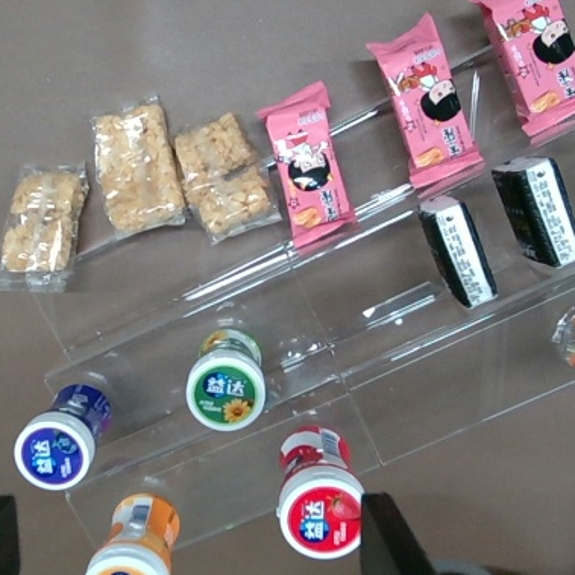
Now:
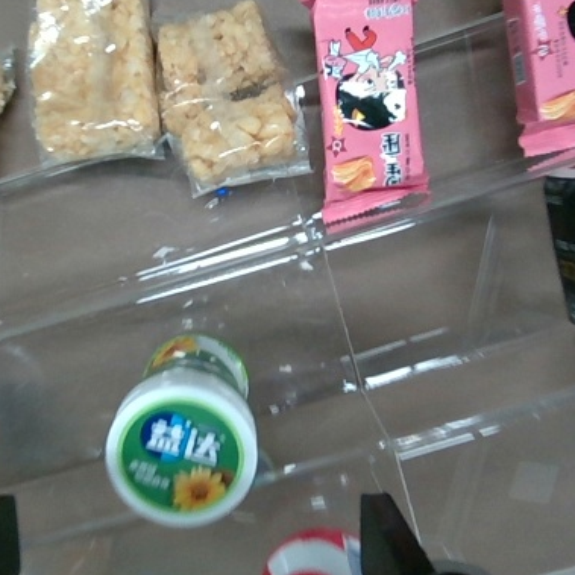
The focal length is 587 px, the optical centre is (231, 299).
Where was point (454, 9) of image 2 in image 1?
[364, 92]
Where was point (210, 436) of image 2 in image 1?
[238, 382]
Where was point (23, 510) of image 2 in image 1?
[132, 458]
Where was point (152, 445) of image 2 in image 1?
[209, 390]
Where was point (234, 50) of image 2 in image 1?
[223, 149]
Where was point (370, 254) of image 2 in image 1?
[333, 258]
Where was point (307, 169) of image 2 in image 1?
[279, 217]
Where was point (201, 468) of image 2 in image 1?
[236, 399]
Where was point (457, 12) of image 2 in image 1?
[366, 94]
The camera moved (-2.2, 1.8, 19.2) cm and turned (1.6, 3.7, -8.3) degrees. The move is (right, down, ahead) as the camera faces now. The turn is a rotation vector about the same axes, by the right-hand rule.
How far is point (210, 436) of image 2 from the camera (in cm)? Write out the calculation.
Same point in image 1: (238, 382)
Lens distortion: small
With the camera's turn undone = (238, 382) rotated by (-1.6, -3.7, 8.3) degrees = (187, 396)
Shift in y = 396 - 436 = -40 px
Pixels from centre = 396 - 299 = 97 px
Depth = (focal length · move down - pixels from centre · move ahead) / shift = (587 · 1.8 - 97 · 19.2) / (-40) = (1056.6 - 1862.4) / (-40) = -805.8 / (-40) = 20.1 cm
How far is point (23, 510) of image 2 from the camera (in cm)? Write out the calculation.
Same point in image 1: (132, 458)
Lens distortion: small
With the camera's turn undone = (132, 458) rotated by (-1.6, -3.7, 8.3) degrees = (68, 459)
Shift in y = 459 - 510 = -51 px
Pixels from centre = 459 - 299 = 160 px
Depth = (focal length · move down - pixels from centre · move ahead) / shift = (587 · 1.8 - 160 · 19.2) / (-51) = (1056.6 - 3072) / (-51) = -2015.4 / (-51) = 39.5 cm
